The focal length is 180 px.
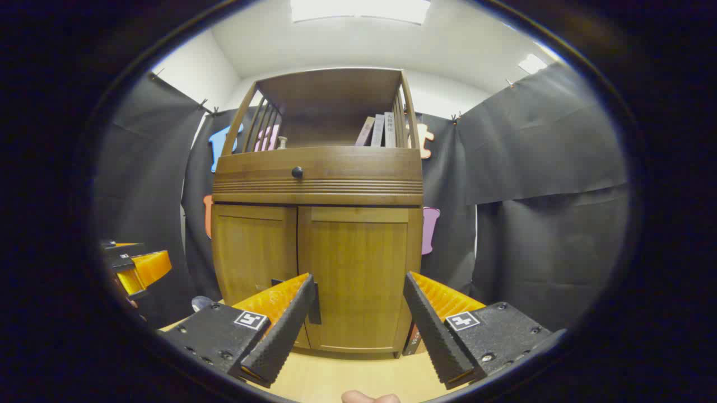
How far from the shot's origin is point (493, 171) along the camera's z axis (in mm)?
732

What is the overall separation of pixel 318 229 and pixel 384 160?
0.732ft

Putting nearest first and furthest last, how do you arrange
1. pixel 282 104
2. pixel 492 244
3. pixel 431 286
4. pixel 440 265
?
pixel 431 286
pixel 282 104
pixel 492 244
pixel 440 265

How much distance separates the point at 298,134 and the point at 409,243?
771 mm

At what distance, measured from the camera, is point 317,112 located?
75.4 cm

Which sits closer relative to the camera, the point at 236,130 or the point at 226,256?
the point at 226,256

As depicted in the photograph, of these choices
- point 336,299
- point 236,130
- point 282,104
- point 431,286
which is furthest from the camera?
point 282,104

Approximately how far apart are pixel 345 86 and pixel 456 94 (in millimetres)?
1274

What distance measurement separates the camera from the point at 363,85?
569 mm

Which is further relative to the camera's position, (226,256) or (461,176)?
(461,176)

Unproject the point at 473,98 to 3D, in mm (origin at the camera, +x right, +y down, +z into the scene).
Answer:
(1086, -1168, 1160)

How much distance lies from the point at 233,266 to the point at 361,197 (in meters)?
0.393

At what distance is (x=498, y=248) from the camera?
69.8 cm

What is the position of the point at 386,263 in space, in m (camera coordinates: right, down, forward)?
(0.057, 0.139, 0.360)

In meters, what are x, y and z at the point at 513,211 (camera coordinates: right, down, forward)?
(0.695, 0.031, 0.590)

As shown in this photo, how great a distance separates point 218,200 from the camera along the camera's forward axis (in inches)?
14.24

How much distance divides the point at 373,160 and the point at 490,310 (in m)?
0.370

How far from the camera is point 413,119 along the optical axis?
426 mm

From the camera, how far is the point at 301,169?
36.5 centimetres

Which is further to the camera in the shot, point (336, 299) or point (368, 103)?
point (368, 103)

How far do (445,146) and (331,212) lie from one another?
106.8cm

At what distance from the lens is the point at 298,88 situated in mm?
559

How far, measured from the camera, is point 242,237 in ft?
1.204
